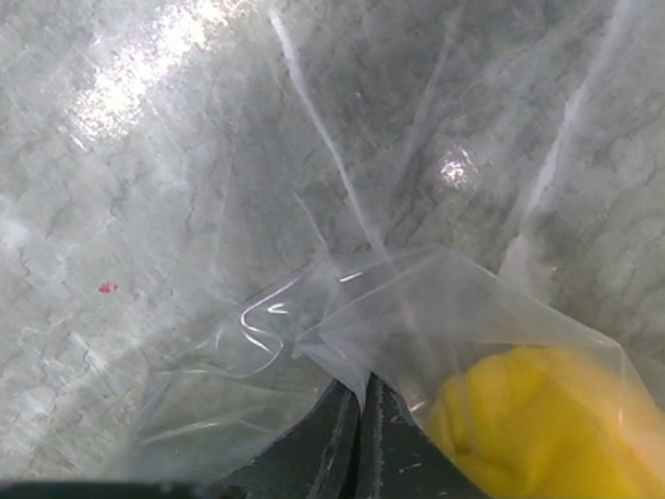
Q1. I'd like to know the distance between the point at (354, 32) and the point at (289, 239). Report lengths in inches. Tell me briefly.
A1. Looks like 1.7 inches.

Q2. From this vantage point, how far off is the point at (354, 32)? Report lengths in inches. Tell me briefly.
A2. Estimated at 4.7 inches.

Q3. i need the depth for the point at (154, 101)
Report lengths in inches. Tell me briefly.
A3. About 5.0 inches.

